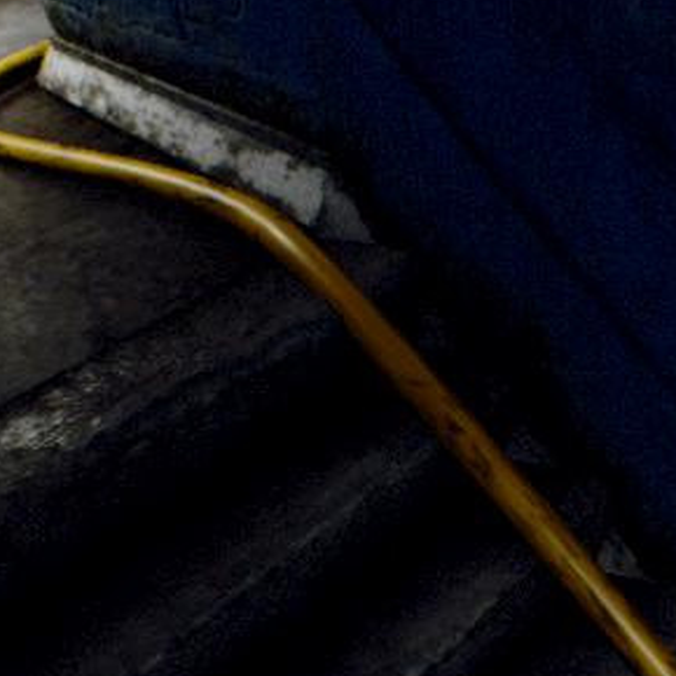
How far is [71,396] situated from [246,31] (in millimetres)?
854

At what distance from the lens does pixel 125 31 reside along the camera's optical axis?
2.26m

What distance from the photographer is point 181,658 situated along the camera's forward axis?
1199 mm

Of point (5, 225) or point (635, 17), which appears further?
point (5, 225)

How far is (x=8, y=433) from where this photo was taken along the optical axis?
54.8 inches

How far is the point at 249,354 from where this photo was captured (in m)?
1.45

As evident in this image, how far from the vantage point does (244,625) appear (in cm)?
126

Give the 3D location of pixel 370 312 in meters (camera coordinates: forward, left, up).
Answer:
(1.49, -0.07, 0.04)

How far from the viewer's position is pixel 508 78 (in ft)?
3.84

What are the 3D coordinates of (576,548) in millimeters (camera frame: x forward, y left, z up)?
(1323, -450, -398)

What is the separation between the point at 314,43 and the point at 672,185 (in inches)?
31.7

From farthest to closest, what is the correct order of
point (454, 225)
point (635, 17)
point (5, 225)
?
point (5, 225) > point (454, 225) > point (635, 17)

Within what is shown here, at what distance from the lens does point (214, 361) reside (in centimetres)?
144

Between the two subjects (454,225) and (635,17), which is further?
(454,225)

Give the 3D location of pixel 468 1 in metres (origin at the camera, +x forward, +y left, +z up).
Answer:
(1.17, -0.20, 0.48)

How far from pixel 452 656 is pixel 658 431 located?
55 cm

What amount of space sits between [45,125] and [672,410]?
7.17ft

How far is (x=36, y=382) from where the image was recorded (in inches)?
60.4

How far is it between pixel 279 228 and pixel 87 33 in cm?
123

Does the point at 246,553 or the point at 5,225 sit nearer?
the point at 246,553

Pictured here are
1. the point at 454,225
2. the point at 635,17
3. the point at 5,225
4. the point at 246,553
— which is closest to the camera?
the point at 635,17

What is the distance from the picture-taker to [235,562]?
1.28 m

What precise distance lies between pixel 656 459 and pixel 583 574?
0.25m
